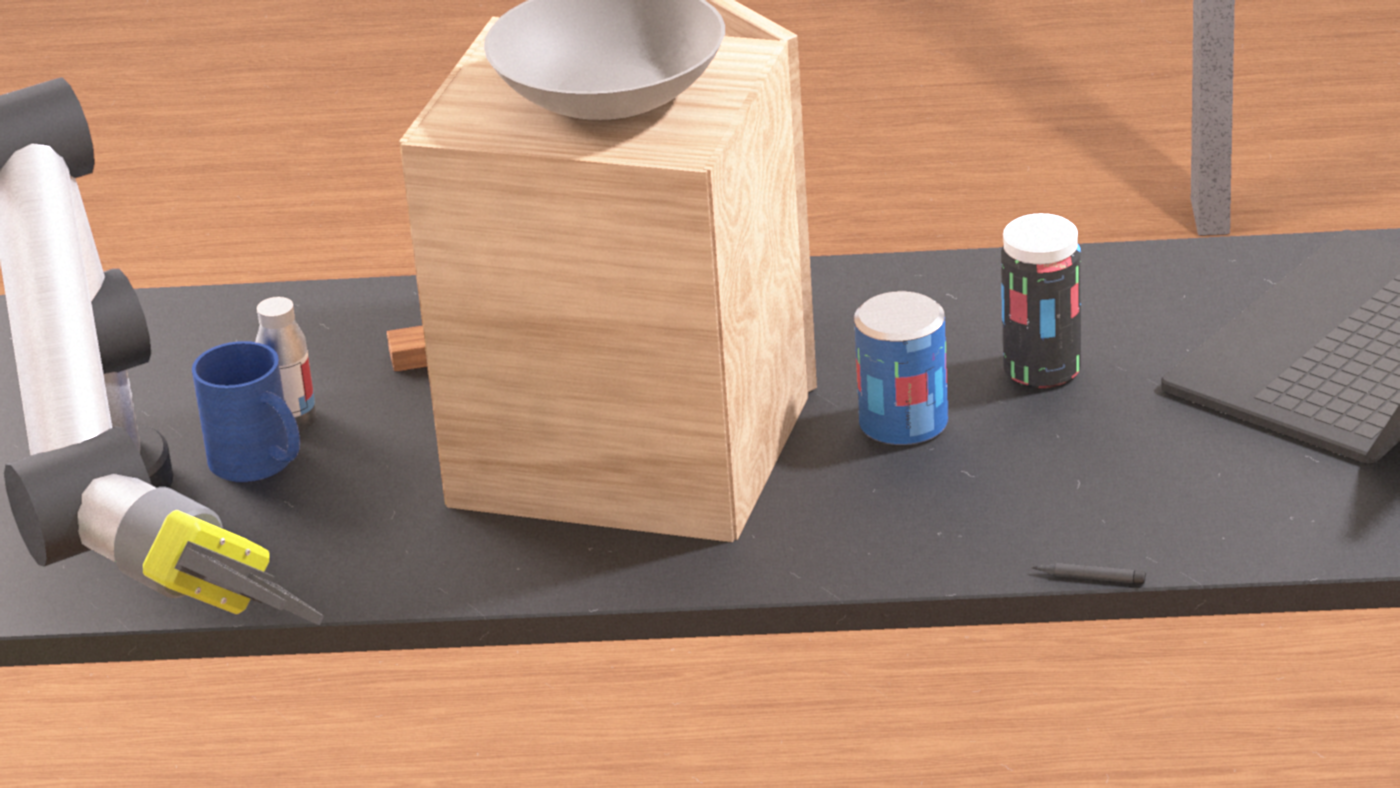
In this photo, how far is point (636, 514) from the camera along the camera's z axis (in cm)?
282.0

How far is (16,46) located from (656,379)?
10.622ft

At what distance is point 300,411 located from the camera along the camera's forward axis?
2.976 meters

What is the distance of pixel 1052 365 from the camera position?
116.06 inches

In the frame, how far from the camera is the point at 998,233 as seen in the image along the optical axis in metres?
5.029

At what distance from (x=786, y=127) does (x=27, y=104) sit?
1.985 ft

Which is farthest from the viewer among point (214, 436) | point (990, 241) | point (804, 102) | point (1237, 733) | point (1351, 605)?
point (804, 102)

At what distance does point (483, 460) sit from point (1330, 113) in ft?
8.912

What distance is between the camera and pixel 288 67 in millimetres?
5613

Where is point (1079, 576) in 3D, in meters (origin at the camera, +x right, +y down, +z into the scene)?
(0.296, 0.142, 2.729)

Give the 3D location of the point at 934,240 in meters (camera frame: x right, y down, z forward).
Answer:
(0.336, -0.220, 5.024)

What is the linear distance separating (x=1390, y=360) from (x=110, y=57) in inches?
125.34

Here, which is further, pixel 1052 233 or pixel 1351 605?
pixel 1052 233

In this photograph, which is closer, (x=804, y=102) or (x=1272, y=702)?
(x=1272, y=702)

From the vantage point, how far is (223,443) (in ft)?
9.540

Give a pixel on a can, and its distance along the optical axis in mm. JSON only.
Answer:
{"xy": [901, 368], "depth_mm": 2860}

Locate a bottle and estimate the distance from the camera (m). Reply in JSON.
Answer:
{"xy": [289, 357], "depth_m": 2.945}

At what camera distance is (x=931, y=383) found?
287.7cm

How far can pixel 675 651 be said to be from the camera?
4.241m
